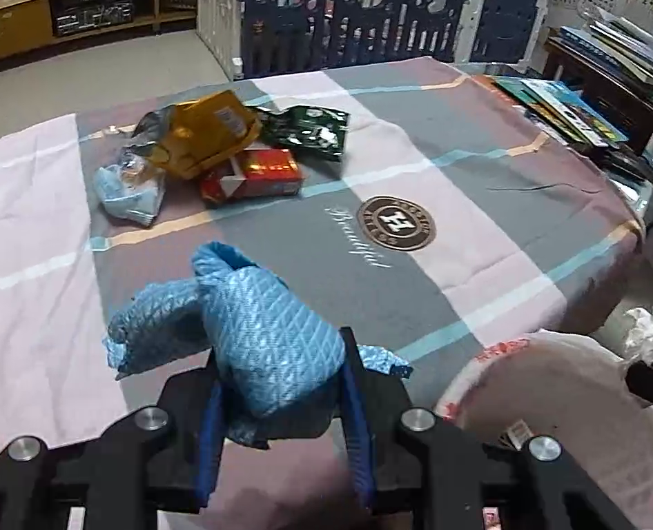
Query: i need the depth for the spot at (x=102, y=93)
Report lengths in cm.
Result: 149.7cm
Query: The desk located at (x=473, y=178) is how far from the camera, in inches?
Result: 20.2in
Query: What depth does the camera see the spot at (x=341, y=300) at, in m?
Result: 0.358m
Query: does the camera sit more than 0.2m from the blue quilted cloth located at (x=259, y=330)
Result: no
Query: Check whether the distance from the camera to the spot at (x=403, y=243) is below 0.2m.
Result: no
